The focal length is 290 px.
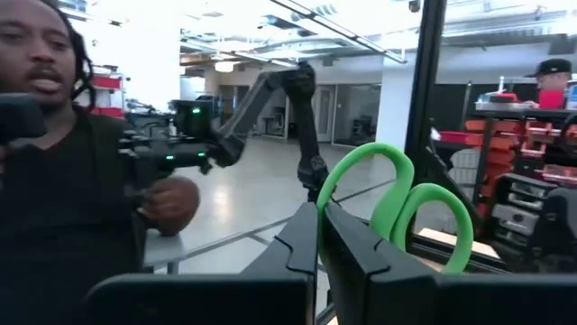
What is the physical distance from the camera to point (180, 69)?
5232 mm

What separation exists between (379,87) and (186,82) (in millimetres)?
3481

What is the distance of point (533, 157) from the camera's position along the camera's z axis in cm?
189.8

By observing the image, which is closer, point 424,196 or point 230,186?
point 424,196

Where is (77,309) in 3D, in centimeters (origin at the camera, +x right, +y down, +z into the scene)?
(-41.6, 28.4, 56.5)

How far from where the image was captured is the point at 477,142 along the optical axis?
7.697 feet

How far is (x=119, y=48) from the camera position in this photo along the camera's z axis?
438.6cm

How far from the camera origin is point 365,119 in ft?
17.415

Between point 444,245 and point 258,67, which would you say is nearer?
point 444,245

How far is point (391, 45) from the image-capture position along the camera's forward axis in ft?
16.005

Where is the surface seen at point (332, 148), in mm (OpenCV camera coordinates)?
(794, -285, 5492)

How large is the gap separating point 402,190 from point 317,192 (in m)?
0.665

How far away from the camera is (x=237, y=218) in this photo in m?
3.013

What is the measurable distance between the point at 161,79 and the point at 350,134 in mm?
3425

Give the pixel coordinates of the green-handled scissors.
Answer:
(410,209)

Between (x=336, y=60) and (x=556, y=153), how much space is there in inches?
162.47

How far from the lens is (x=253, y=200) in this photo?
11.784 feet

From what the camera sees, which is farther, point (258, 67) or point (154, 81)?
point (258, 67)

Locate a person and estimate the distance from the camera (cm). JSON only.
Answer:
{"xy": [67, 171], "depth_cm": 54.7}
